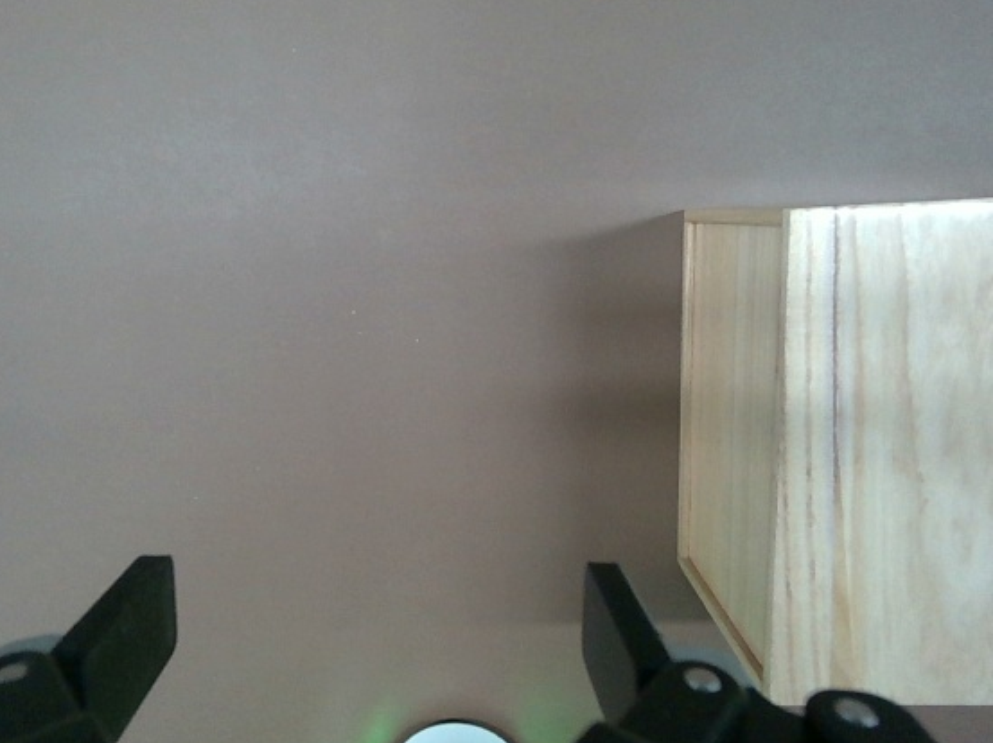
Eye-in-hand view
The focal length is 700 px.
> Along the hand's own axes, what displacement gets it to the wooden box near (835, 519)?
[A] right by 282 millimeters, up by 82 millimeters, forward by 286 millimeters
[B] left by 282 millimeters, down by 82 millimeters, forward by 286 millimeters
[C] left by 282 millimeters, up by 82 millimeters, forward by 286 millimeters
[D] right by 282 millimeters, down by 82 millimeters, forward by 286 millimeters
[D] right by 282 millimeters, down by 82 millimeters, forward by 286 millimeters
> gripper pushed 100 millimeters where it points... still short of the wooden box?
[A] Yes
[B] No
[A] Yes
